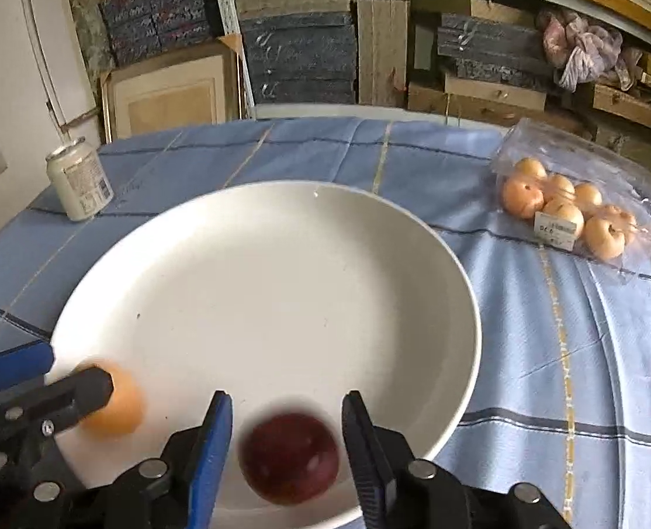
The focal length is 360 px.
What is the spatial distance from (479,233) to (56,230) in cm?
45.1

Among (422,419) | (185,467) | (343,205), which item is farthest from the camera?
(343,205)

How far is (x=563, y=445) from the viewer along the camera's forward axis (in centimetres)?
14.6

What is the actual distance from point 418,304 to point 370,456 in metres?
0.138

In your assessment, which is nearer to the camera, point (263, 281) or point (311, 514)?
point (311, 514)

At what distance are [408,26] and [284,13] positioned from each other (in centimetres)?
40.0

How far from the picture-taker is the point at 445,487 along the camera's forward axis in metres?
0.064

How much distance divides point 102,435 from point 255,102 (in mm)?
1289

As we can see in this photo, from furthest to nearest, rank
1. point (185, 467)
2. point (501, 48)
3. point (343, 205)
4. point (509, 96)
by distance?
point (509, 96), point (501, 48), point (343, 205), point (185, 467)

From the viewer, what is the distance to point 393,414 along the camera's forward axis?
0.159 m

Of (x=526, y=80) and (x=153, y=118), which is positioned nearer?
(x=526, y=80)

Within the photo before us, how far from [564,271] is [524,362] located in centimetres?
10.7

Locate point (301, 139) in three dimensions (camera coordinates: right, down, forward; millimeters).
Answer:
(-27, -158, 434)

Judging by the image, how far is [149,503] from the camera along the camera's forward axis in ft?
0.180

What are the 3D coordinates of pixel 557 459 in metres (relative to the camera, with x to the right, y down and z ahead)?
(0.128, 0.096, 0.141)

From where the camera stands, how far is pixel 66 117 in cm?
108.7

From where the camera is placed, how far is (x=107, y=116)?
120.3cm

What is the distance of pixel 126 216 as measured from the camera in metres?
0.342

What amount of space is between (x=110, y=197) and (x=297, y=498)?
0.397 m

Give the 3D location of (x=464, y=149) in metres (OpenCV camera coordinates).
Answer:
(0.168, -0.140, 0.396)

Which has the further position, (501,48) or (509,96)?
(509,96)

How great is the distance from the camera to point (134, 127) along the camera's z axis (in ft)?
3.973

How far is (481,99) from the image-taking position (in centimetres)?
98.8
